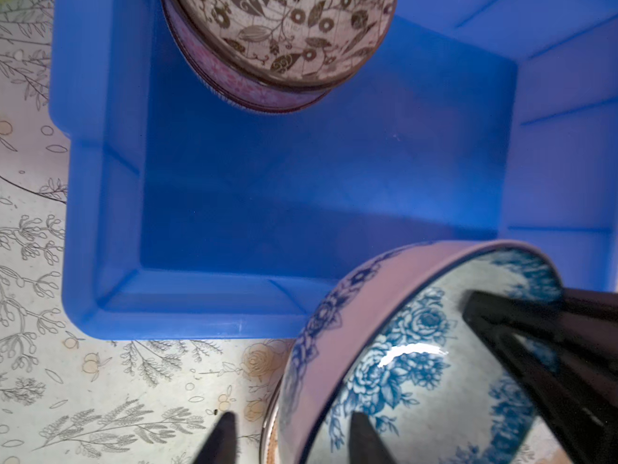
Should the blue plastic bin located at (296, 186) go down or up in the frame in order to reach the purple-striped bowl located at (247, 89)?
up
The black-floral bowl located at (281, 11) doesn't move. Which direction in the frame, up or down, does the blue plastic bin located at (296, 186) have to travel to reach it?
up
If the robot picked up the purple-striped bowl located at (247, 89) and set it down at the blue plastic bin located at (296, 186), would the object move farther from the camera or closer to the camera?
farther
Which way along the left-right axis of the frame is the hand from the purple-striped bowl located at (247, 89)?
right
